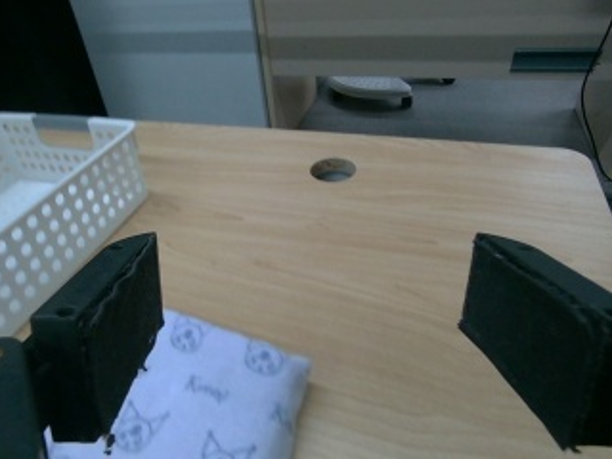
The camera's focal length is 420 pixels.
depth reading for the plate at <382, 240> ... not in this picture
basket position in the image ... <64, 192>
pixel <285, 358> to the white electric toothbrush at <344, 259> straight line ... not found
pixel of the cloth ... <217, 381>
